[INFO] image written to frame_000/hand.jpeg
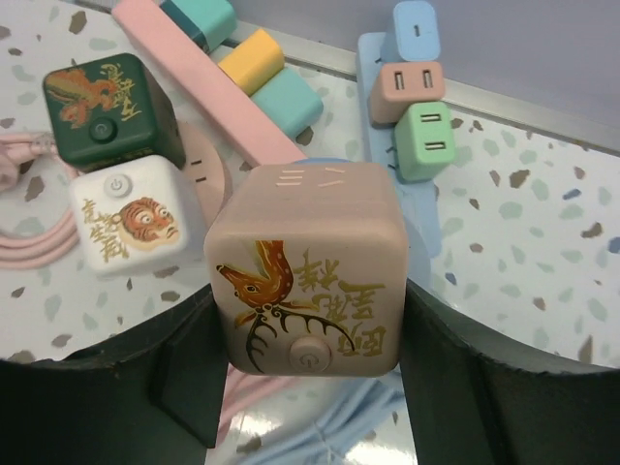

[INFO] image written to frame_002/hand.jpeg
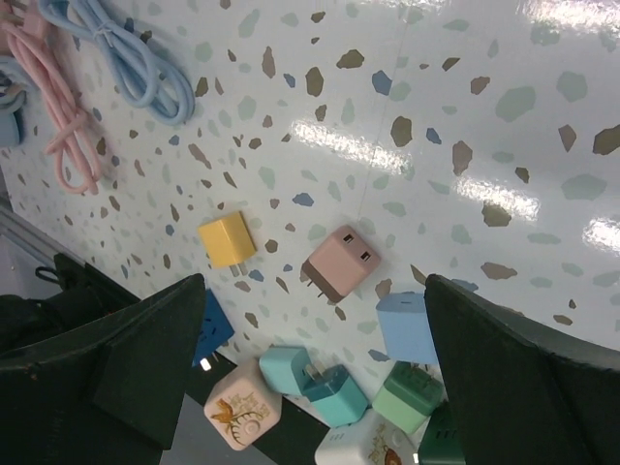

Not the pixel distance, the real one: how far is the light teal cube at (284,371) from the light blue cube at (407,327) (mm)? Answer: 145
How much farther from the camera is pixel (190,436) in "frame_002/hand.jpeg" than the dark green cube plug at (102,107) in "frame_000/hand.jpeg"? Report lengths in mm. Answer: 364
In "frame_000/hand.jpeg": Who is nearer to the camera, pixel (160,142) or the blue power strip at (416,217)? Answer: pixel (160,142)
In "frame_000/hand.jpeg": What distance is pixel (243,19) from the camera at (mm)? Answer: 310
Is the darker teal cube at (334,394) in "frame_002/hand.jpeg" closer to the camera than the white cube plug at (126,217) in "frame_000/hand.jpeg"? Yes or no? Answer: no
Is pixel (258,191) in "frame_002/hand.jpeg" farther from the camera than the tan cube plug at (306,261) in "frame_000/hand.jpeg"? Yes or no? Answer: yes
